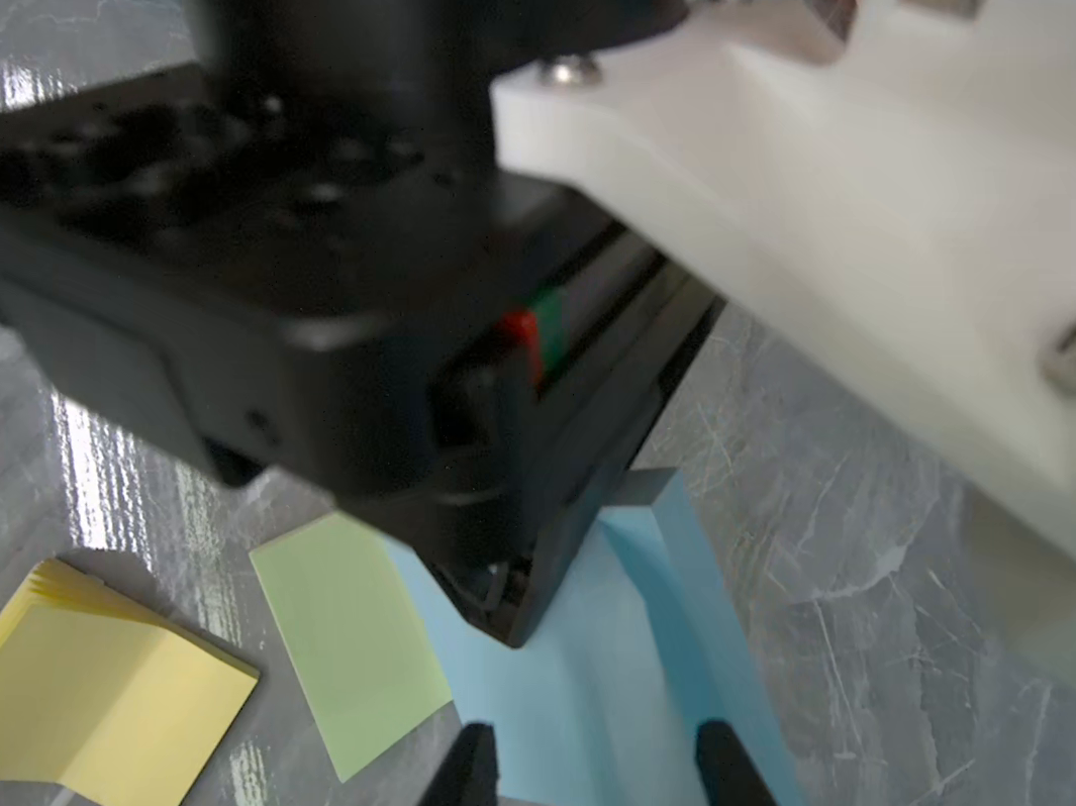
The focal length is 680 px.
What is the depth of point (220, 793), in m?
0.236
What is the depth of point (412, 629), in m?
0.249
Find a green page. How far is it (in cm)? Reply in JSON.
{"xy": [331, 584], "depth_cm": 23.7}
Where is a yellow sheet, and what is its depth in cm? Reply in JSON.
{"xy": [89, 698], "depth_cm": 21.6}
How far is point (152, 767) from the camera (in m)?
0.223
